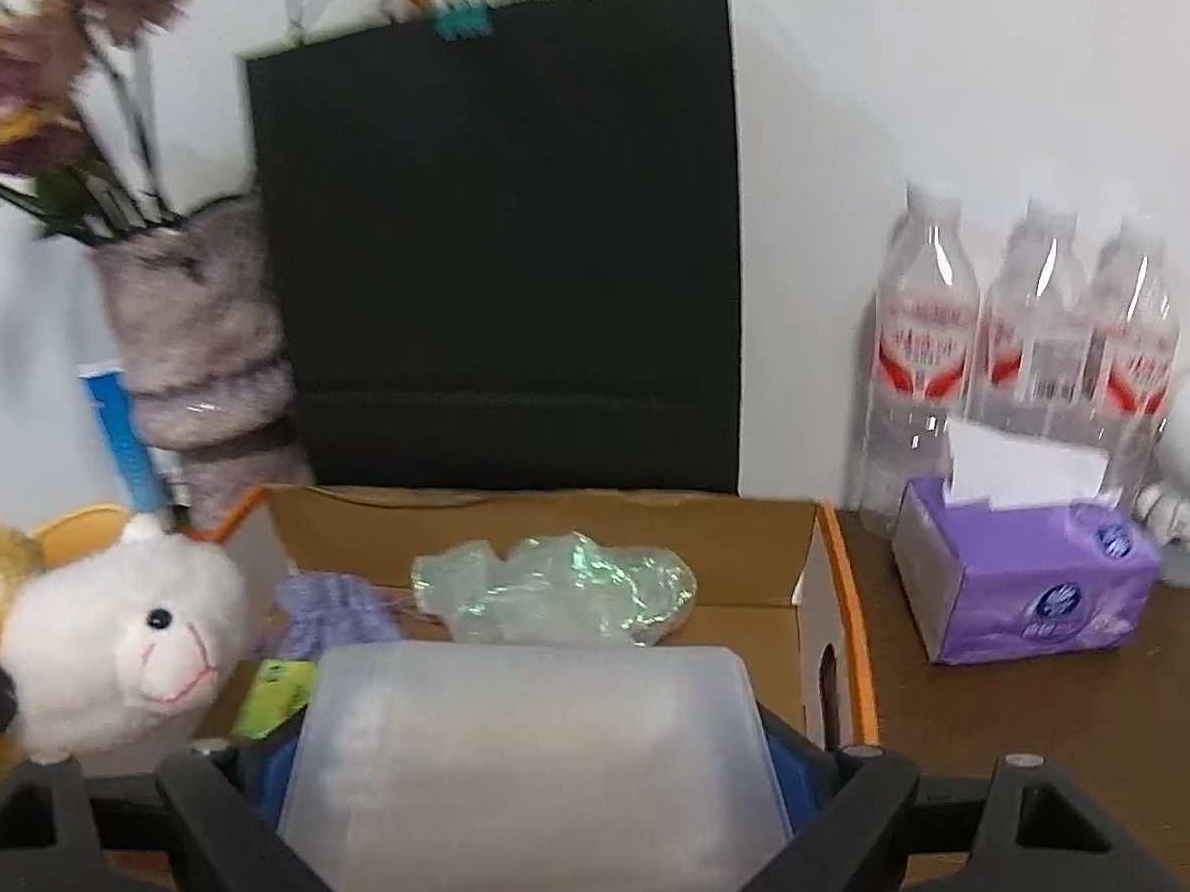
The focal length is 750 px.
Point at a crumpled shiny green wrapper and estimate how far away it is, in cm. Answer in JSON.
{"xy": [557, 577], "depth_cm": 30.6}
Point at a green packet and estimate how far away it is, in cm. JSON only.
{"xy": [273, 693], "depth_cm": 34.7}
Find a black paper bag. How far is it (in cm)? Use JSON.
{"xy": [497, 234], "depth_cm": 33.5}
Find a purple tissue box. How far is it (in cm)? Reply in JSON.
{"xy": [1029, 572], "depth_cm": 31.1}
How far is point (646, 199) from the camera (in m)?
0.306
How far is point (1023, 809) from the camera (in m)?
0.075
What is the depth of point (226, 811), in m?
0.074
